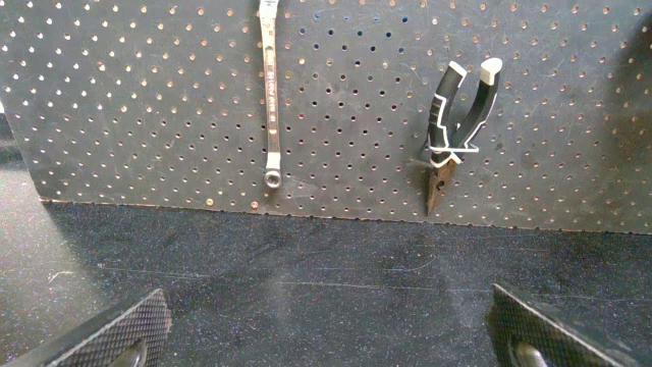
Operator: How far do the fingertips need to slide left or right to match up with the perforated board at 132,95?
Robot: For the perforated board at 132,95: 20.3 centimeters left.
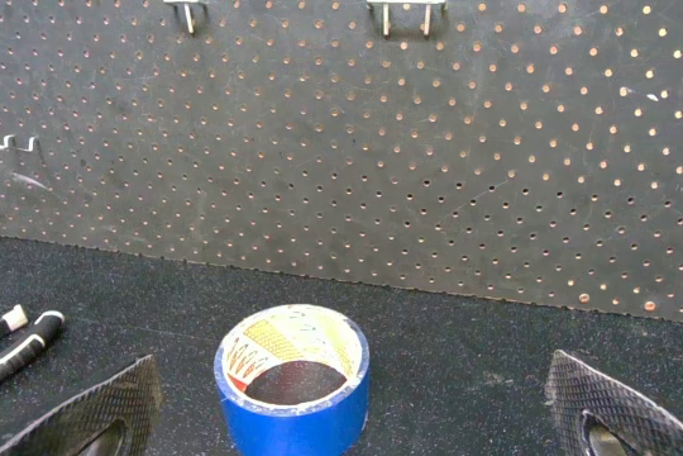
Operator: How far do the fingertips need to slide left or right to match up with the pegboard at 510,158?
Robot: For the pegboard at 510,158: 11.5 centimeters right.
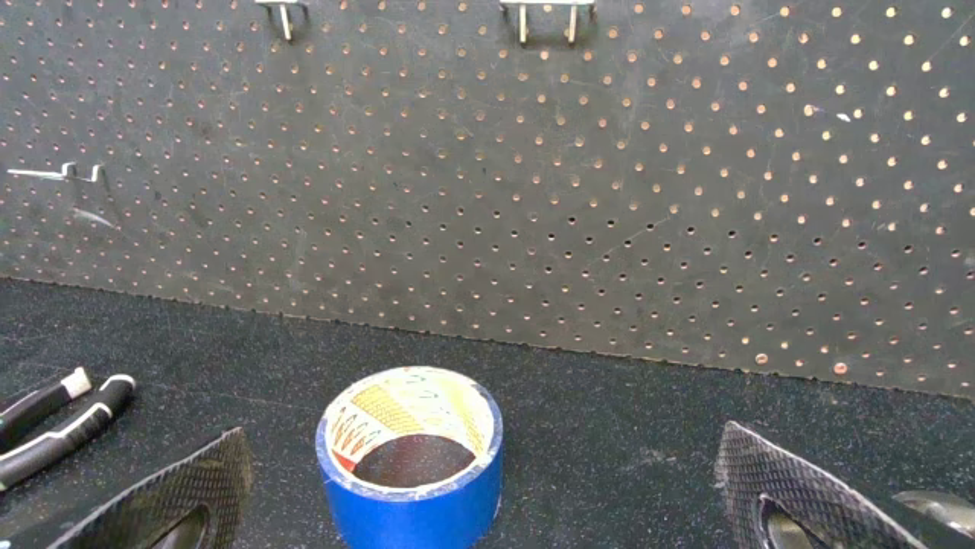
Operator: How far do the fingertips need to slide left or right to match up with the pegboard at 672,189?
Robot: For the pegboard at 672,189: 11.5 centimeters right.
